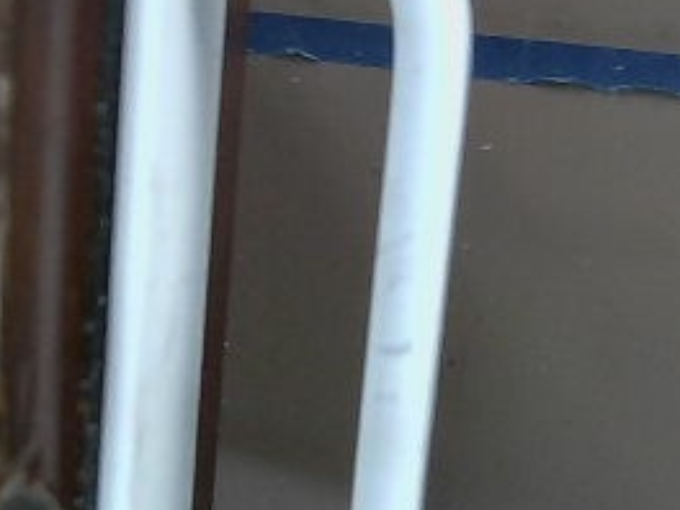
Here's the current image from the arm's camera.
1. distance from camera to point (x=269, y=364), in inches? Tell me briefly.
Along the camera's viewing axis, point (x=269, y=364) is 11.6 inches out.
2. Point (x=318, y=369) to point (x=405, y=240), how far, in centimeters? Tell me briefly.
The distance of point (x=318, y=369) from point (x=405, y=240) is about 16.9 centimeters.
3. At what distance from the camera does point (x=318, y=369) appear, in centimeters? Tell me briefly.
In this image, the depth of point (x=318, y=369) is roughly 29.1 centimeters.
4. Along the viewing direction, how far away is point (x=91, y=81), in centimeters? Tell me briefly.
The estimated depth of point (x=91, y=81) from the camera is 12.4 centimeters.
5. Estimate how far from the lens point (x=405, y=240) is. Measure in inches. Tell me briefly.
From where the picture was taken, point (x=405, y=240) is about 5.0 inches away.
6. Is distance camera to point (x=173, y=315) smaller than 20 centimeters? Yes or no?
Yes
